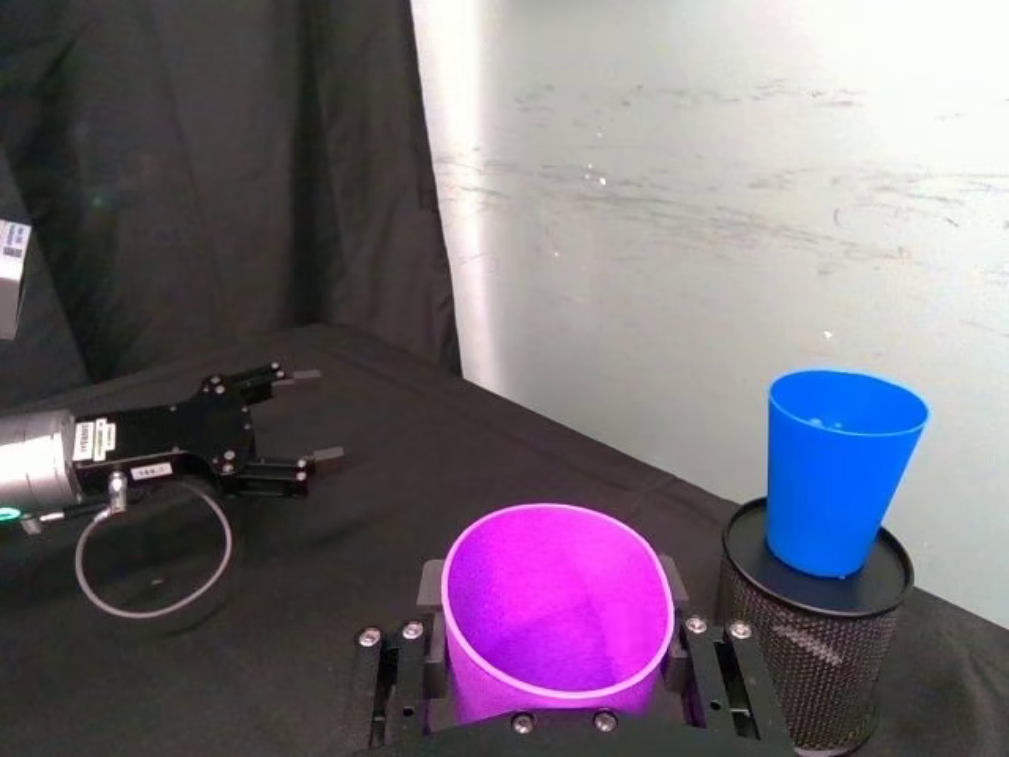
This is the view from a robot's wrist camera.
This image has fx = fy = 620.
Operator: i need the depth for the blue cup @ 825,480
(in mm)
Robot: 258mm, roughly.
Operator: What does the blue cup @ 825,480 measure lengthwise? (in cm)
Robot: I'd guess 9.5cm.
